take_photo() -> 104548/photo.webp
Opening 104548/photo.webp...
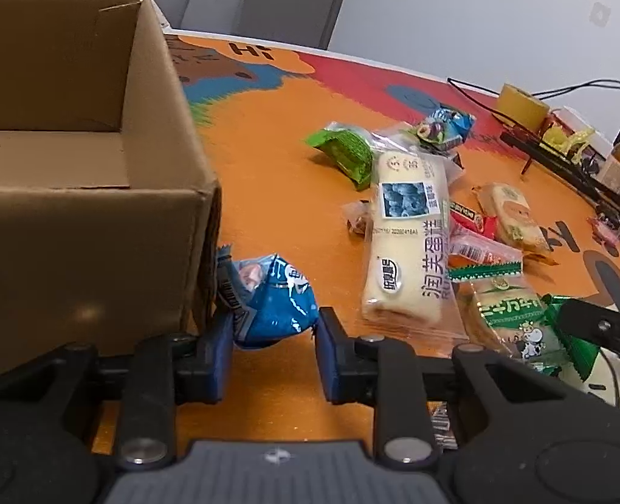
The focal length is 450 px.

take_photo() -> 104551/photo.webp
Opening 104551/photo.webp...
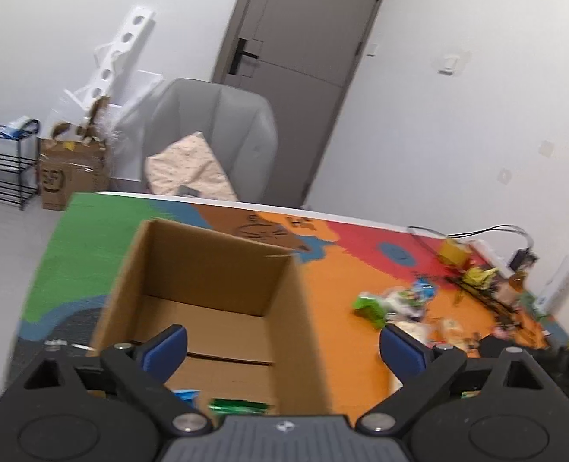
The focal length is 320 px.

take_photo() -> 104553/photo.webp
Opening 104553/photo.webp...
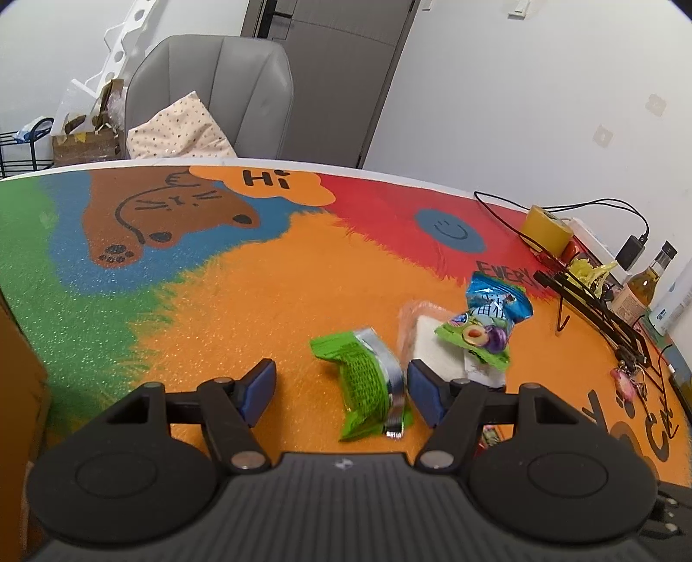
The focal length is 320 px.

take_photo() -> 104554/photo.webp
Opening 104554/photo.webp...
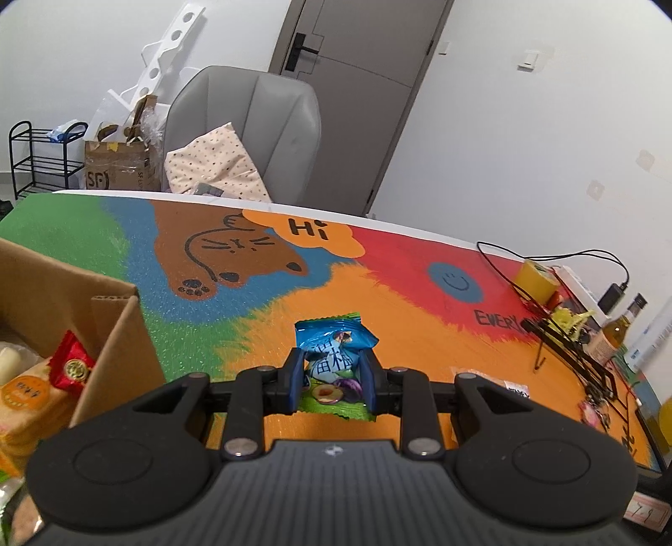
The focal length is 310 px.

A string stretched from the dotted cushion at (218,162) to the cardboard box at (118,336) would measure 85.2cm.
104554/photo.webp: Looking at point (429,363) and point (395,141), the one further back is point (395,141).
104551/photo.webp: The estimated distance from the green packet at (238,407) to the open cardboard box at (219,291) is 13.5cm.
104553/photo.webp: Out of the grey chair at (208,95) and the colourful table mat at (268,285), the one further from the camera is the grey chair.
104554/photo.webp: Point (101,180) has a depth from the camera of 127.5cm.
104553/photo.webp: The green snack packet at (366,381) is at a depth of 14.7cm.
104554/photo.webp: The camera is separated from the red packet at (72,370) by 11.6cm.
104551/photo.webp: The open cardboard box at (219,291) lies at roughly 34.7cm from the camera.
